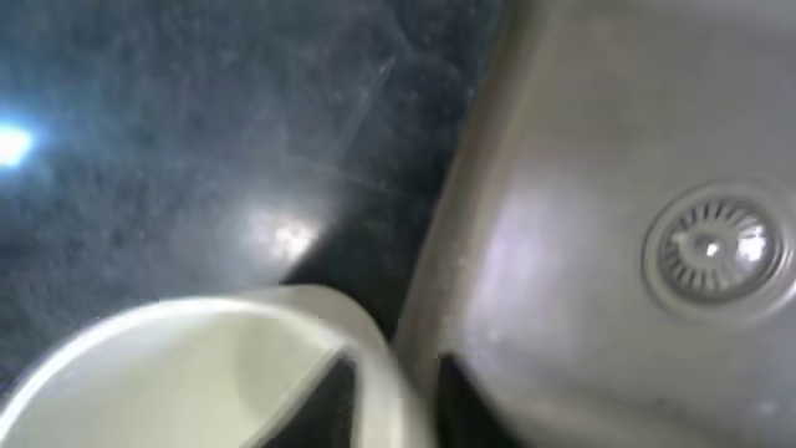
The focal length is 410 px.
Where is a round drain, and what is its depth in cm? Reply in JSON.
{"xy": [723, 219], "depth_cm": 13.5}
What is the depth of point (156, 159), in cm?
14.7
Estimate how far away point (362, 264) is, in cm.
14.6
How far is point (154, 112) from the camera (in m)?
0.143
